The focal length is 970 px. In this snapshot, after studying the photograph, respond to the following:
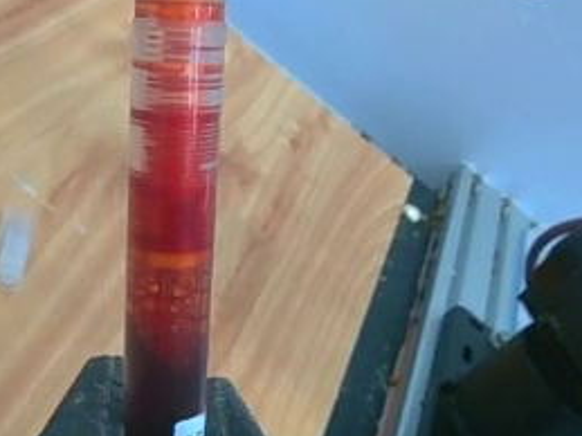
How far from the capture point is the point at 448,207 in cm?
72.2

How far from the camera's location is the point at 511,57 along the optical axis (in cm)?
74.9

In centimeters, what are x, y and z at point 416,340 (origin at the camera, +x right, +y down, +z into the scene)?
(6.9, 6.9, 55.5)

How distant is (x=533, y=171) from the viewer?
2.578 feet

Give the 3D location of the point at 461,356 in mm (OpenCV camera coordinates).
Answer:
(94, 78, 559)

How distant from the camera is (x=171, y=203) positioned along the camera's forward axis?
4.04 inches

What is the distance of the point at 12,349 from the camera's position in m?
0.362

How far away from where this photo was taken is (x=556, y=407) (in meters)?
0.472

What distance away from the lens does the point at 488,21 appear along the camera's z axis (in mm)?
740

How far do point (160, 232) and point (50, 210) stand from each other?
34.2cm

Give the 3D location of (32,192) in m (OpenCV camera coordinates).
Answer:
(-0.118, -0.012, 0.432)

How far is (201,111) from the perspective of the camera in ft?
0.332

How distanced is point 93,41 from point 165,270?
478 millimetres

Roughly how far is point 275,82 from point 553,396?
0.300m

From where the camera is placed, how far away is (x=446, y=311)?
0.599 meters

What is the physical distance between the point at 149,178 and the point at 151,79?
0.010 m

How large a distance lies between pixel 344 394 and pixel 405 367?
0.057 m

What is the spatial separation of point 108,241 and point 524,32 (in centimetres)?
41.3
